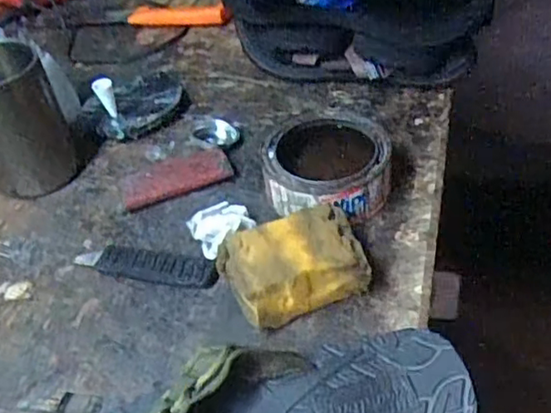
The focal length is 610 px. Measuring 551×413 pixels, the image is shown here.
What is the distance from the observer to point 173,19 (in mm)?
768

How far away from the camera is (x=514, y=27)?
1.935ft

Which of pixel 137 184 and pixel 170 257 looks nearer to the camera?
pixel 170 257

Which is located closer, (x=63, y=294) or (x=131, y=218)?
(x=63, y=294)

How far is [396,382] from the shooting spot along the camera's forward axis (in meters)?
0.36

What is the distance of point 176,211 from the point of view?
1.745 feet

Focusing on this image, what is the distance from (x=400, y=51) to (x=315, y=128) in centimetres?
13.1

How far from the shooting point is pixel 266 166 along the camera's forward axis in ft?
1.62

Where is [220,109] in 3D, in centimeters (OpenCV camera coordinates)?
(-5.2, -9.7, 63.0)

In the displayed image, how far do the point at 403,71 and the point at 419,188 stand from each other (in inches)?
5.62

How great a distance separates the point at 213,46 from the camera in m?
0.73

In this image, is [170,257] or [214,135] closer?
[170,257]

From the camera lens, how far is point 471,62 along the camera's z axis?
23.39 inches

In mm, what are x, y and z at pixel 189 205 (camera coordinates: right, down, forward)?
(-70, -1, 532)

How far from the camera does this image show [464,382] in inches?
13.58

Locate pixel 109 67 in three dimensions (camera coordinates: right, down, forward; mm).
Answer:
(-183, -156, 729)

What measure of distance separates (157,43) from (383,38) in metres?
0.29

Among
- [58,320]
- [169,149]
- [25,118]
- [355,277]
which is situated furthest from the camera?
[169,149]

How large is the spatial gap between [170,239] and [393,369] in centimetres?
22.0

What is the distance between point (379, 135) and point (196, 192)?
163 millimetres

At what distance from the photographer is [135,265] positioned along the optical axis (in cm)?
48.3

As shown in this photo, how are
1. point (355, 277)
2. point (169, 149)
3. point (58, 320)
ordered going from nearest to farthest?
point (355, 277)
point (58, 320)
point (169, 149)

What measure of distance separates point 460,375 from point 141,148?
376 millimetres
